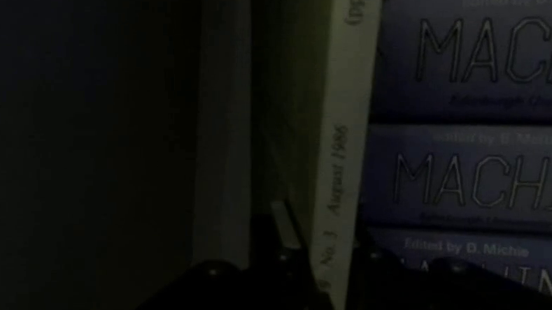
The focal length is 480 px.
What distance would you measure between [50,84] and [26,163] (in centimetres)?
2.7

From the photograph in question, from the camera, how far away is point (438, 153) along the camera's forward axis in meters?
0.172

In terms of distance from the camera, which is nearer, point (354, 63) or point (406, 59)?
point (354, 63)

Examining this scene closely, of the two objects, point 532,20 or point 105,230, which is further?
point 105,230

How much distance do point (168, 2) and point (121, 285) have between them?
0.496 feet

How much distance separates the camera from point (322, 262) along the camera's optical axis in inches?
4.94

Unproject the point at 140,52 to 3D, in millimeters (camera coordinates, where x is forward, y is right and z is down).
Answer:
(222, -64, -49)

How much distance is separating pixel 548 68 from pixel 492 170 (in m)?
0.035

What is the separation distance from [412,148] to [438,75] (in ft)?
0.085

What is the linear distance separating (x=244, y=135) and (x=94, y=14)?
0.180 m

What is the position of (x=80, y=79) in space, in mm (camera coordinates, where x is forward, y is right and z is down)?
(168, -71, -27)

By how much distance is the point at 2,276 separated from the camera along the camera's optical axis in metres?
0.131

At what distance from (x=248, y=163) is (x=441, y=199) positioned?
18.8 cm

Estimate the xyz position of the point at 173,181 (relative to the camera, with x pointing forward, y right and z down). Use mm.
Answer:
(304, -66, 18)

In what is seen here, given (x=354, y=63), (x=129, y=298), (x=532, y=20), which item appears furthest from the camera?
(x=129, y=298)

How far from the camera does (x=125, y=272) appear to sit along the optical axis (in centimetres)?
23.3

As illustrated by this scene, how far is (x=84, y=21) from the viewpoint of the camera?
166 millimetres

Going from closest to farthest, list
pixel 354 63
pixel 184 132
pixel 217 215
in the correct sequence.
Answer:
pixel 354 63 < pixel 184 132 < pixel 217 215

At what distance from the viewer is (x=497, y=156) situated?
0.170 metres

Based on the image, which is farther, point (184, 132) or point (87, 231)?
point (184, 132)

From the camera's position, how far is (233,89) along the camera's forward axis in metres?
0.335

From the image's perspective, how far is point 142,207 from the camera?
0.250m

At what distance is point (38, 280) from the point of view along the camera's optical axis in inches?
5.95
